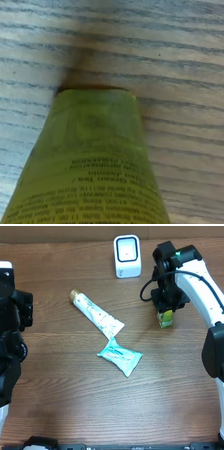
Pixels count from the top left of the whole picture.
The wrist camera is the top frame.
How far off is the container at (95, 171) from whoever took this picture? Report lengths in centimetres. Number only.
7.7
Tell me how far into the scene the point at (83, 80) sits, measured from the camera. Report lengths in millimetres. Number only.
140
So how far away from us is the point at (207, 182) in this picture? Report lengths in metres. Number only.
0.169
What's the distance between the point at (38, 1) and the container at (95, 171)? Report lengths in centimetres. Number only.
8.2
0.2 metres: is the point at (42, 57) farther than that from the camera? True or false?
false
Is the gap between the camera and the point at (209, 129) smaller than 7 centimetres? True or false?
false
